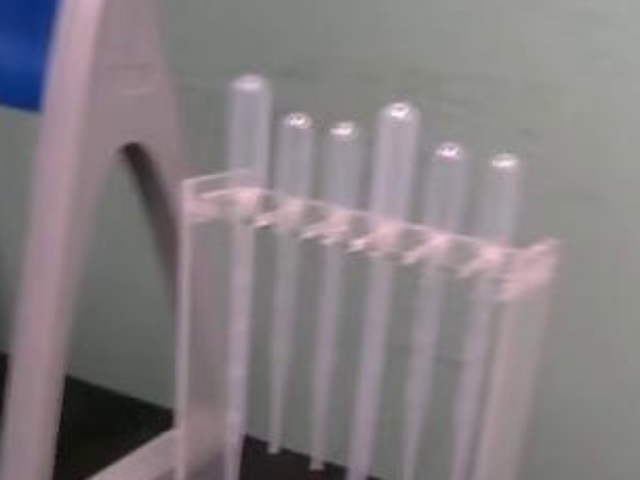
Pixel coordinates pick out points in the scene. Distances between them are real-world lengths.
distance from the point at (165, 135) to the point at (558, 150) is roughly 382 millimetres
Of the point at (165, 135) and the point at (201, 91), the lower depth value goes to the point at (165, 135).
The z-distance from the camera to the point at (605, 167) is 667 millimetres.
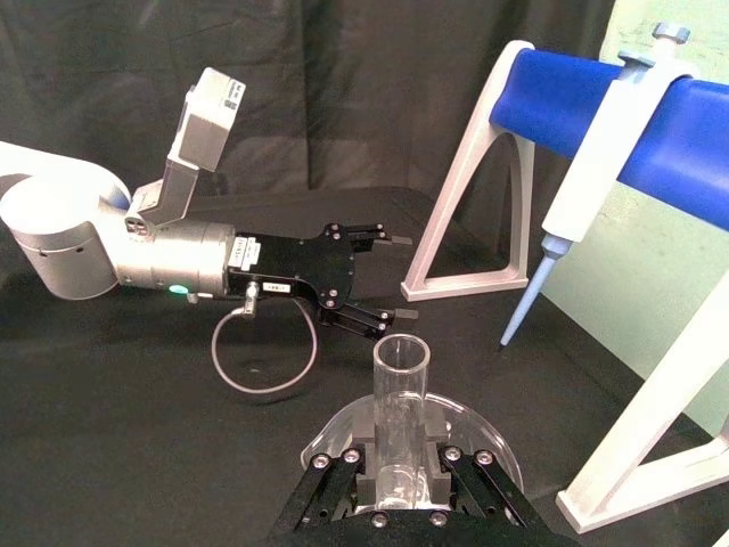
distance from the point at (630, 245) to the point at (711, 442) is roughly 474 millimetres
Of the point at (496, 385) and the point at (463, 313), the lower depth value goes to the point at (496, 385).
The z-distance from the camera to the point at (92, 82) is 613 millimetres.
